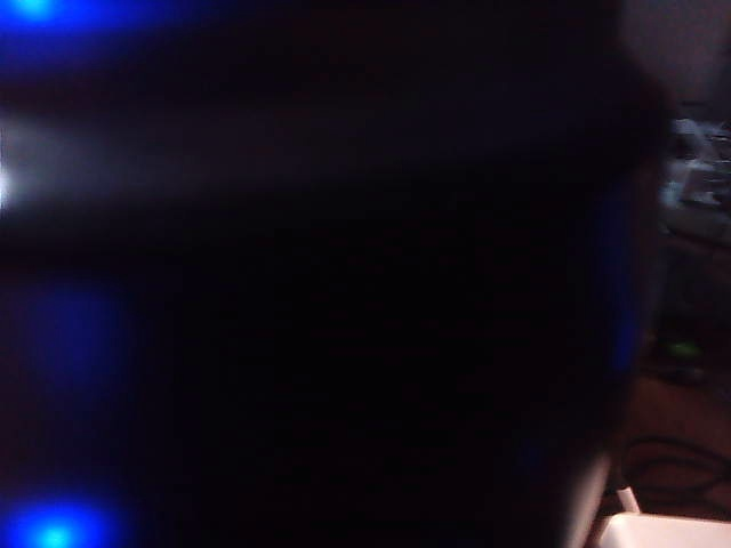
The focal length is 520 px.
the spot at pixel (699, 285) compared to the spot at pixel (706, 155), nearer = The spot at pixel (699, 285).
range the spot at pixel (660, 507) to the spot at pixel (706, 155) = 52cm.
closer to camera (the spot at pixel (645, 436) vs the spot at pixel (660, 507)) = The spot at pixel (660, 507).
distance from the spot at pixel (685, 169) to the spot at pixel (699, 285) = 24cm.
camera range to the spot at pixel (604, 526) = 27cm.
nearer to lens (the spot at pixel (685, 169) / the spot at pixel (635, 425)) = The spot at pixel (635, 425).
